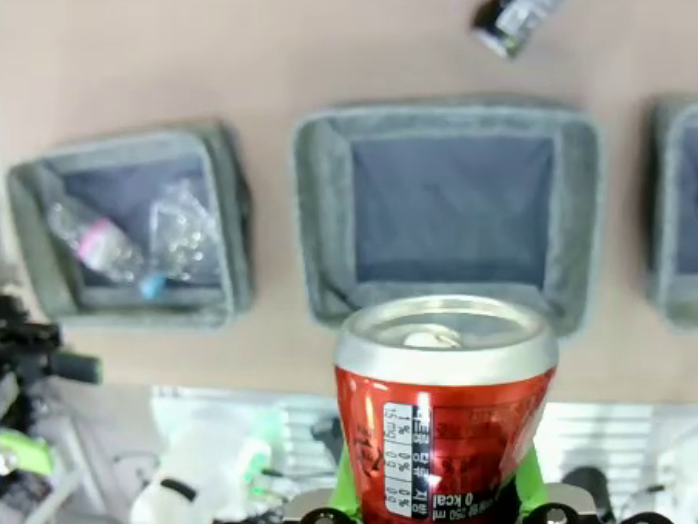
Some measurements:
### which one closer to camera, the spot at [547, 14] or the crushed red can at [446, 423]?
the crushed red can at [446, 423]

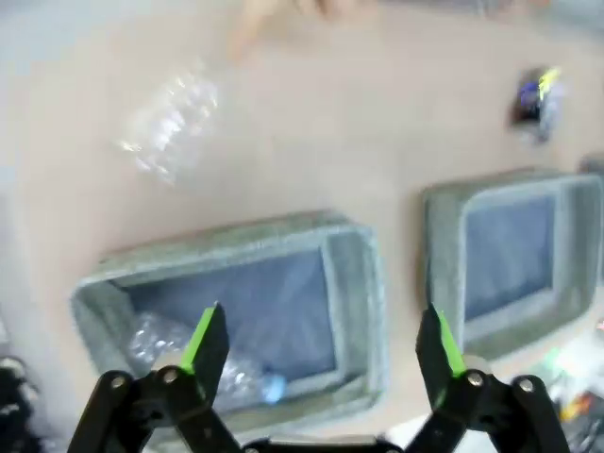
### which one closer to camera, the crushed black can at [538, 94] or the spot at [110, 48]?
the spot at [110, 48]

